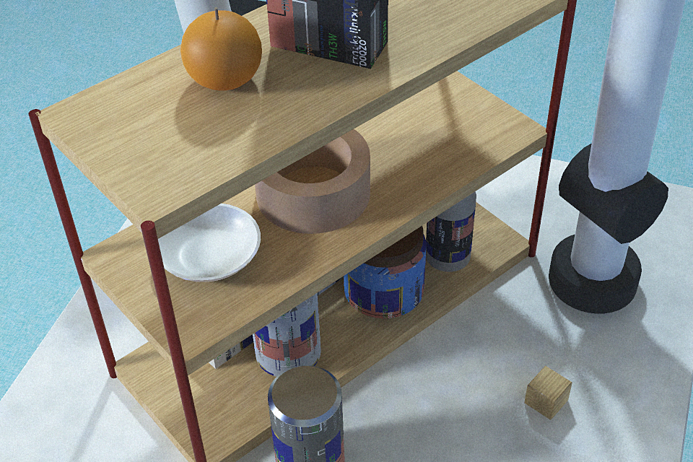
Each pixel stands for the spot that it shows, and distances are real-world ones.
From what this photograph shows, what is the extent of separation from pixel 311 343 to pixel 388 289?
101 mm

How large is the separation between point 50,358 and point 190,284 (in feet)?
0.87

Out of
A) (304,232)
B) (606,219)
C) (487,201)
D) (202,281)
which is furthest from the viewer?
(487,201)

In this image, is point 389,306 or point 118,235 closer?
point 118,235

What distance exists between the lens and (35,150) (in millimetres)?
2530

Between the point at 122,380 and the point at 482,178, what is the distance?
42.4 centimetres

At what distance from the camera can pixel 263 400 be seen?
103.0 cm

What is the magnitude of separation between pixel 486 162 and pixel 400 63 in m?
0.20

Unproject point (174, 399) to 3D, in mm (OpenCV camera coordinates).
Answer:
(-173, 170, 1033)

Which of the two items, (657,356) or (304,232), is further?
(657,356)

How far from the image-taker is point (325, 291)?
1129mm

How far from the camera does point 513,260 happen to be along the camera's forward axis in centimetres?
116.5

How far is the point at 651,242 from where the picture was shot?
1.20 metres

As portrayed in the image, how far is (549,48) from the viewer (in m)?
2.78

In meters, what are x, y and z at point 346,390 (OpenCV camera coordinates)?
(0.000, 0.165, 1.058)

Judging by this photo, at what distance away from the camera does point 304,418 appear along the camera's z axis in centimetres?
89.0

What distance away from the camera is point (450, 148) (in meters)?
1.04

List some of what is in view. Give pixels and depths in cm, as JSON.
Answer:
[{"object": "cube", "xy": [548, 393], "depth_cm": 101.2}, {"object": "can", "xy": [307, 416], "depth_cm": 89.2}]
